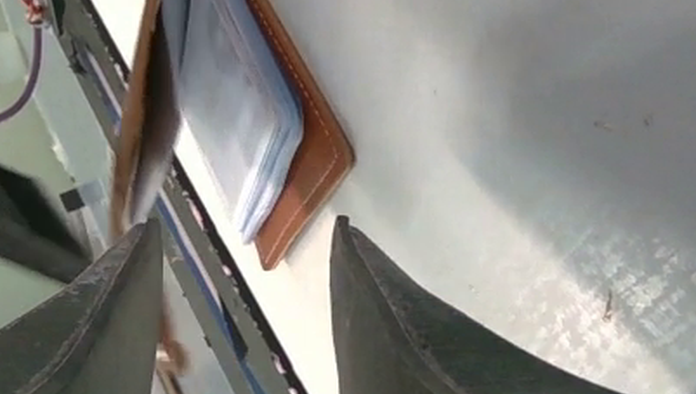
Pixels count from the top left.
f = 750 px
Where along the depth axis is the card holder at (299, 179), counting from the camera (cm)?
Approx. 21.5 cm.

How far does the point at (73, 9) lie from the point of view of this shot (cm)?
Approx. 47.1 cm.

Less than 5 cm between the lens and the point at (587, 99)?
No.

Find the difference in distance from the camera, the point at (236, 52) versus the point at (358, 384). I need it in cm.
Approx. 9.9 cm.

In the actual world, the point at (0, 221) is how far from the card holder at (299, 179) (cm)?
Approx. 8.2 cm.

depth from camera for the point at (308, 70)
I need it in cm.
Approx. 19.8 cm.

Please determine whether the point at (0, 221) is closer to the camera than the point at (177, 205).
Yes.

